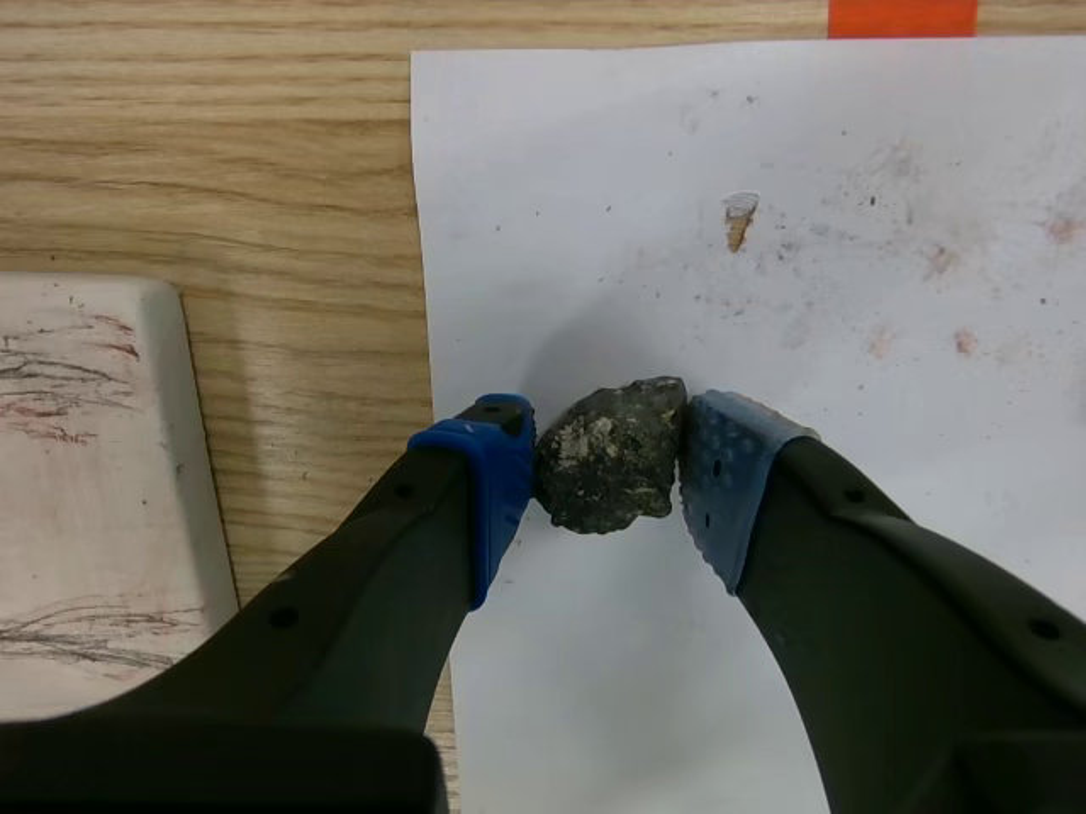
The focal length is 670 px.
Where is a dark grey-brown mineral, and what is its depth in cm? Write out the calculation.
Position in the image: (613, 455)
Opposite edges: (537, 455), (677, 455)
Span in the image = 677 - 537 = 140 px
Physical span ≈ 2.7 cm
Depth = focal length · physical span / span in the image = 670 · 2.7 / 140 = 12.9 cm
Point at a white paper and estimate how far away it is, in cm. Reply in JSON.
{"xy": [883, 221], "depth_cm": 10.3}
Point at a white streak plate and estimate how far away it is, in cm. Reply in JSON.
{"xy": [85, 492], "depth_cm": 11.7}
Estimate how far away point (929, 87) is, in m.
0.10
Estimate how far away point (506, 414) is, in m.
0.12
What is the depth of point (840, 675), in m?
0.09
